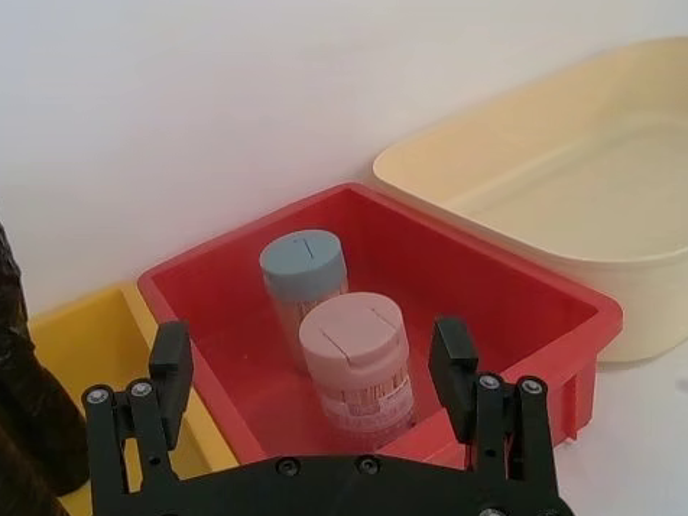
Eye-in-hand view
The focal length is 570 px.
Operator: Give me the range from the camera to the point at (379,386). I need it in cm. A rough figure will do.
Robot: 27
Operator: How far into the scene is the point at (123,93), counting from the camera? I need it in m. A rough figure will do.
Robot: 0.37
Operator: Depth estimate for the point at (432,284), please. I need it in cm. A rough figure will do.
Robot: 40
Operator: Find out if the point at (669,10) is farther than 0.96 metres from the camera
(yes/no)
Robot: No
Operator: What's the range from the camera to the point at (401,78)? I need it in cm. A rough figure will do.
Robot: 49
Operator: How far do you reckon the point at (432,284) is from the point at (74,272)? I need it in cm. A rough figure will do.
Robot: 25
